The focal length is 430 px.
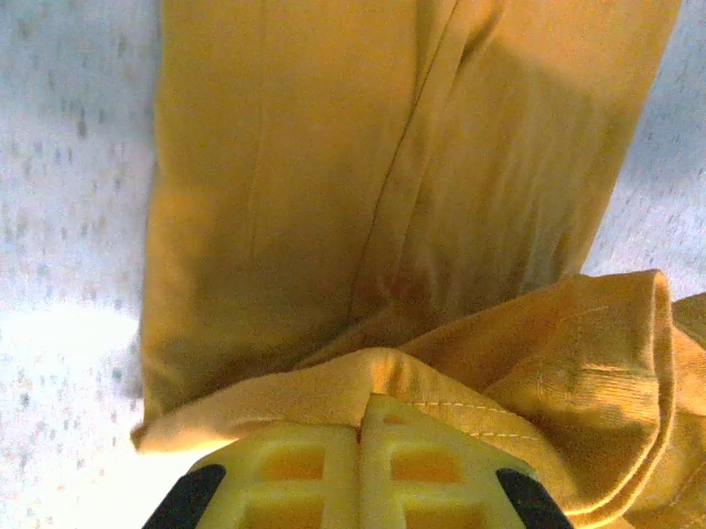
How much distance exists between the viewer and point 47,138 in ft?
0.391

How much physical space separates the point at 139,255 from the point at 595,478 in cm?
15.3

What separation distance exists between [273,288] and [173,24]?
93 mm

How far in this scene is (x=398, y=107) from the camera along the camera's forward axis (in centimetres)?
16.4

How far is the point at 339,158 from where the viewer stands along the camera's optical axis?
159 mm

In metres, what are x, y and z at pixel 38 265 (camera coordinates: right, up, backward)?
(-0.096, 0.000, -0.130)

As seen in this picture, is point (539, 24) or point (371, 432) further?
point (539, 24)

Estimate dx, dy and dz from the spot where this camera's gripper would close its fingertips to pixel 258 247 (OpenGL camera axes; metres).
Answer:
(-0.036, 0.040, -0.065)

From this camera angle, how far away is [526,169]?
8.20 inches

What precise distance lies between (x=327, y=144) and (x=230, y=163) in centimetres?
3.6

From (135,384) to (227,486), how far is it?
0.395 ft

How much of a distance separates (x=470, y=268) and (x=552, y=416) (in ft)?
0.331

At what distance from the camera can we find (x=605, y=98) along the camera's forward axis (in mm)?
217

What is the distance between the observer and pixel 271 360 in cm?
17.5

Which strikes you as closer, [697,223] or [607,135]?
[607,135]

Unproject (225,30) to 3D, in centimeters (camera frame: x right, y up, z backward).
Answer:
(-3.8, 7.1, -12.9)

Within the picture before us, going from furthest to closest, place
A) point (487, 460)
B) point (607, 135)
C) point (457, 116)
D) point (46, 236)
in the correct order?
point (607, 135)
point (457, 116)
point (46, 236)
point (487, 460)

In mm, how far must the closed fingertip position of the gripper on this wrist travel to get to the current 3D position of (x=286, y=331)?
87

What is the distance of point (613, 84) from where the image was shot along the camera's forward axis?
0.710ft

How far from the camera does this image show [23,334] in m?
0.135

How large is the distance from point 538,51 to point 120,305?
0.647 ft

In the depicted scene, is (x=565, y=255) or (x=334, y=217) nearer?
(x=334, y=217)

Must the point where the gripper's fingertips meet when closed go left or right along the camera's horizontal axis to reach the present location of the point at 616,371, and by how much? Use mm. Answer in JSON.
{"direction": "right", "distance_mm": 73}

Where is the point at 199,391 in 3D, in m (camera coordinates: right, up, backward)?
(-0.059, -0.049, -0.164)

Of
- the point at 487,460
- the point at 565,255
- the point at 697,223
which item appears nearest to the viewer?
the point at 487,460

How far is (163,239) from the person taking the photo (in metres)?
0.142

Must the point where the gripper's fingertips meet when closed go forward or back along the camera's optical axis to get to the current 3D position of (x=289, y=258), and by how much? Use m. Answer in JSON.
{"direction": "forward", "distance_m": 0.073}
